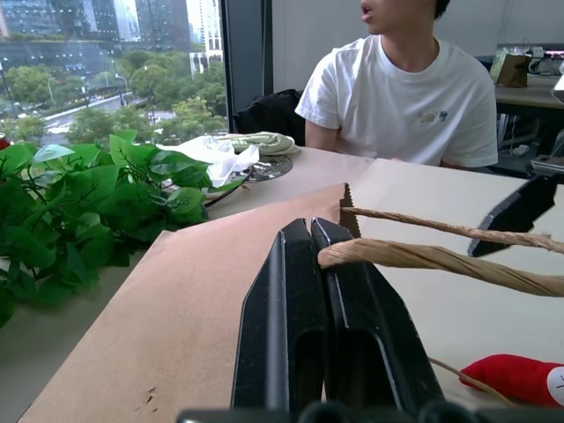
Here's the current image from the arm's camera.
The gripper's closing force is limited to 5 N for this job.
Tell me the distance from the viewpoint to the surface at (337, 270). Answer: 69 millimeters
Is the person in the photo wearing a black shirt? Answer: No, it's white
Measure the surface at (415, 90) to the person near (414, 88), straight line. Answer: 5 millimeters
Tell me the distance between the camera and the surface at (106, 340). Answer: 175 millimeters
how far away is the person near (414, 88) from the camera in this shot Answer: 841 millimeters
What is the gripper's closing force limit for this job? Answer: The closing force limit is 5 N.
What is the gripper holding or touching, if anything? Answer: The gripper's black jaws are at a twisted brown paper cord handle.
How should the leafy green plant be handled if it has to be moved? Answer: Gently, without pulling the leaves
